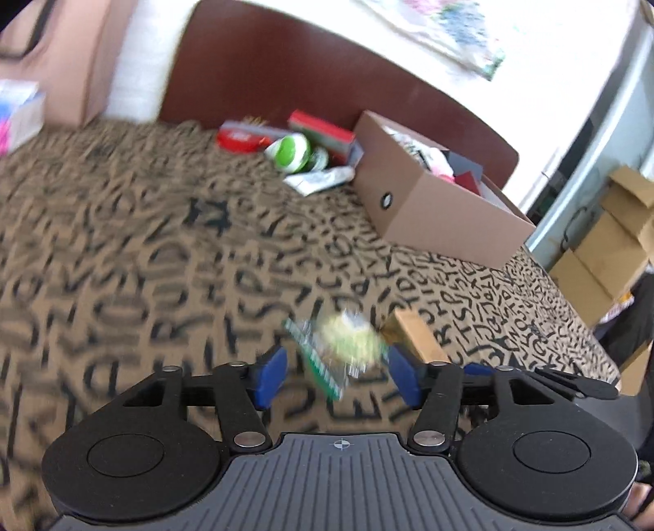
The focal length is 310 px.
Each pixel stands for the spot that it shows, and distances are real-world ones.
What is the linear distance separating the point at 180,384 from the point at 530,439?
0.321ft

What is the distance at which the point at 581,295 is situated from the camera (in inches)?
43.66

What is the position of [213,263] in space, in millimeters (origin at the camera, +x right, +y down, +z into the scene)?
(-106, -12, 242)

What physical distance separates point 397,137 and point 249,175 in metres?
0.253

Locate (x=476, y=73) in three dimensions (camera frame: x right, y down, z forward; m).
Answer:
(0.316, -0.474, 0.539)

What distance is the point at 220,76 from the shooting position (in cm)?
41.2

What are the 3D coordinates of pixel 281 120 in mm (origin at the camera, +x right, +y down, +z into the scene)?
(-108, -291, 505)

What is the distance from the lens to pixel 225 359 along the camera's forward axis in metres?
0.182

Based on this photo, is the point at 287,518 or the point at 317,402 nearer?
the point at 287,518

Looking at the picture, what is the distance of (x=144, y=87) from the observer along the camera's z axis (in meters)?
0.378

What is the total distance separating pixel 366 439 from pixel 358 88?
0.591 meters

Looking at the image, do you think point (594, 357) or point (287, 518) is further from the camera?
point (594, 357)

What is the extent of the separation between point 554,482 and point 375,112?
0.625 metres

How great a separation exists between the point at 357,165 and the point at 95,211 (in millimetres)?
425

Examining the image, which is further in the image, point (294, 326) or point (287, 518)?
point (294, 326)

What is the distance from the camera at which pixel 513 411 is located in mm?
65

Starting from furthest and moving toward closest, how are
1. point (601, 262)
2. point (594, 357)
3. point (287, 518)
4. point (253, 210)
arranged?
point (601, 262) > point (594, 357) > point (253, 210) > point (287, 518)

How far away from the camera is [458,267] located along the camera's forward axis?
1.553 feet

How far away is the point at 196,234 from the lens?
25.9cm

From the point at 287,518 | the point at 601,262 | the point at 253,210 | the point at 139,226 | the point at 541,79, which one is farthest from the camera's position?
the point at 601,262

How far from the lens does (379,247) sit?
39.4cm

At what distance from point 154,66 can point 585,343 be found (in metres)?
1.039

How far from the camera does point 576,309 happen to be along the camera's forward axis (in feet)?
3.700
